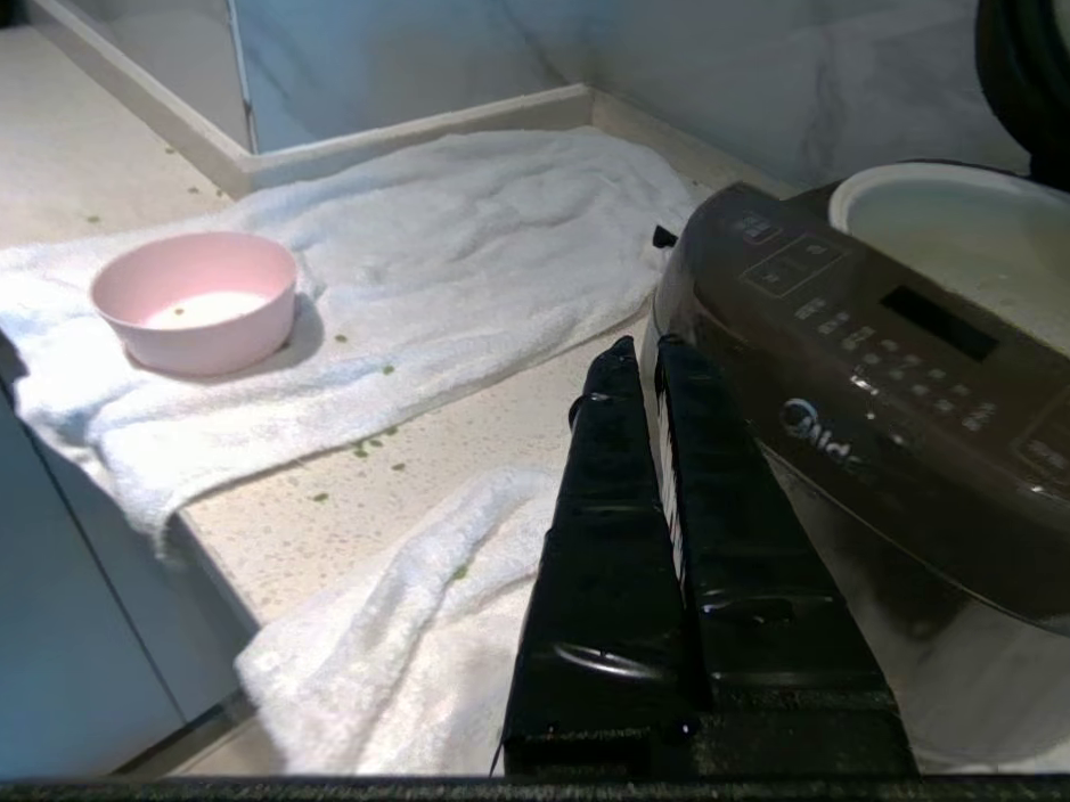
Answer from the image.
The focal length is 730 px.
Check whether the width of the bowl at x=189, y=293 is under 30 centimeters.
yes

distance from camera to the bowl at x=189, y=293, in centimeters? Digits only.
50.6

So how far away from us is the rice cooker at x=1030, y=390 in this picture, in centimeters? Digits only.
24.0

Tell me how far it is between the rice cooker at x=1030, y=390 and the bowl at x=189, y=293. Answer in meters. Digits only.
0.508

